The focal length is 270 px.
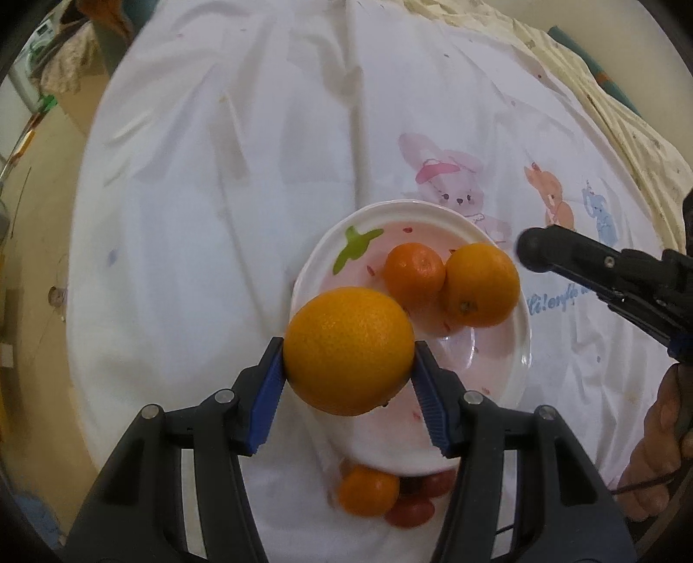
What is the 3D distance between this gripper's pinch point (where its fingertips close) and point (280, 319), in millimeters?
51

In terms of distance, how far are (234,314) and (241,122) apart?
158mm

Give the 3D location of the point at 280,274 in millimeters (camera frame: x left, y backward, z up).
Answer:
(43, -167, 2)

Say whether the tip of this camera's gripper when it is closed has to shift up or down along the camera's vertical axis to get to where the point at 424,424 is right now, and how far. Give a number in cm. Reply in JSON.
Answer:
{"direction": "down", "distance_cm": 7.2}

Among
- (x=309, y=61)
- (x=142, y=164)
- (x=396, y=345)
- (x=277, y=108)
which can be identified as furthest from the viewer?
(x=309, y=61)

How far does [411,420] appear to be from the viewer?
16.9cm

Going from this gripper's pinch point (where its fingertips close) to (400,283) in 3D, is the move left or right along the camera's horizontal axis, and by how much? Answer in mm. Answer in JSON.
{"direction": "right", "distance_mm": 35}

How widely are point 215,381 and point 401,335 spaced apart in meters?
0.111

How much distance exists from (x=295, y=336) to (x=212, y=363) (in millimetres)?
76

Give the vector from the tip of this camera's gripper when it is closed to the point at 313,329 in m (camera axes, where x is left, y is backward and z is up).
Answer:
(0.013, 0.033, 0.016)

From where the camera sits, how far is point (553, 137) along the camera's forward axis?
0.307 meters

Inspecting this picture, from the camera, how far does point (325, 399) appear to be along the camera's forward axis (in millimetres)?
96

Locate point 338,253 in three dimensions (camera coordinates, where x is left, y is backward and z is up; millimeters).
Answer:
(6, -176, 16)

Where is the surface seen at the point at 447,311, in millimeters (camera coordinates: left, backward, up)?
(-72, -184, -24)

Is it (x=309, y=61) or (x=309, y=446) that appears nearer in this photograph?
(x=309, y=446)

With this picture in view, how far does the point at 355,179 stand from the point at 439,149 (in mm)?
108

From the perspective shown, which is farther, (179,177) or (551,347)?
(551,347)

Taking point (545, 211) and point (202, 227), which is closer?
point (202, 227)

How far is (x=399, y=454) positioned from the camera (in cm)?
14.2

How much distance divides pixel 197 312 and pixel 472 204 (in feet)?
0.800

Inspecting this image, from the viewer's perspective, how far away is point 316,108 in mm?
210

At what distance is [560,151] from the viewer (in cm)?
30.0

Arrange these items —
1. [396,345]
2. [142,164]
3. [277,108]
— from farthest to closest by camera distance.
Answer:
[277,108], [142,164], [396,345]

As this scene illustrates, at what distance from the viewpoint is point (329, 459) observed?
145mm

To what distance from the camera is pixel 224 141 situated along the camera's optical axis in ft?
0.579

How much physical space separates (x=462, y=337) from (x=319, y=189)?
163mm

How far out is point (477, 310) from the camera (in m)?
0.166
